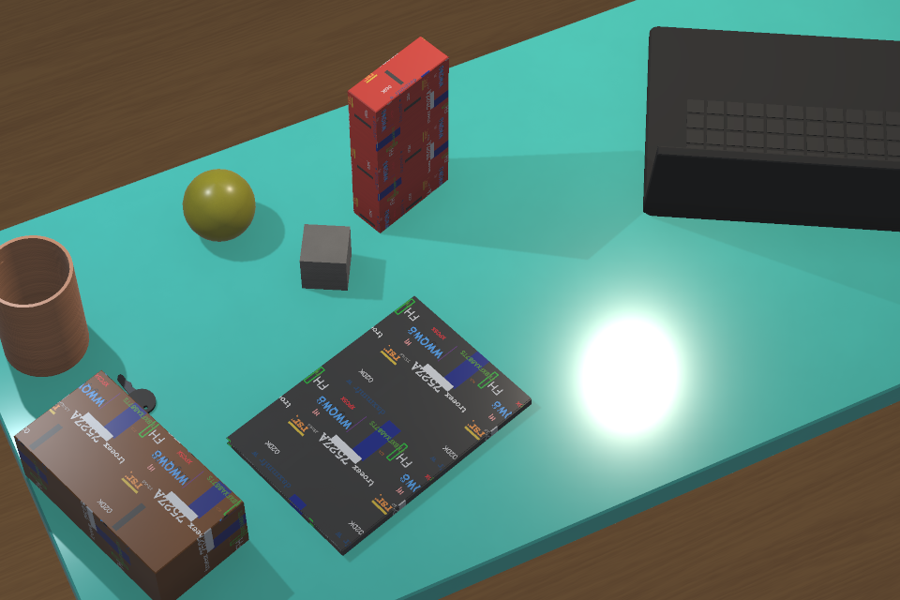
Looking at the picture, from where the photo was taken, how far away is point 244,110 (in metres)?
3.20

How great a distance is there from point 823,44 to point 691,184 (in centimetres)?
31.7

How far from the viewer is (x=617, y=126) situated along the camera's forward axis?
211.9cm

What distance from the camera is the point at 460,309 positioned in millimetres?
1993

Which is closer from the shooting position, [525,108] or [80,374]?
[80,374]

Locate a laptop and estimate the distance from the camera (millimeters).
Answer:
(776, 116), 2110 millimeters

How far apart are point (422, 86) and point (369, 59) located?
1.34 m

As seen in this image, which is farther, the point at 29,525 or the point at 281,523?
the point at 29,525

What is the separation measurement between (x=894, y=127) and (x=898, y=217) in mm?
141

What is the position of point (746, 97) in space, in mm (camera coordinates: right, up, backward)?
(286, 196, -2125)

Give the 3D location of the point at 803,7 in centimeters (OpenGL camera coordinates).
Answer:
(35.5, 29.4, -221.0)

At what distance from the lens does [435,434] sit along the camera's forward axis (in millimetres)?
1905

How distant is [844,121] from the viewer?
6.916ft

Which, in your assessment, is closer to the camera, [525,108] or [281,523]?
[281,523]

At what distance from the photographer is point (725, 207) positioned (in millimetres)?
2008

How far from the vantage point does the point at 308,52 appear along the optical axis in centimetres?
326.3

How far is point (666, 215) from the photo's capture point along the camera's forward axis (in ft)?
6.73

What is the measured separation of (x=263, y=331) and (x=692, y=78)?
49.7cm

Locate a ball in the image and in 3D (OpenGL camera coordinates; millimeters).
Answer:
(218, 204), at (-208, 86, -1986)
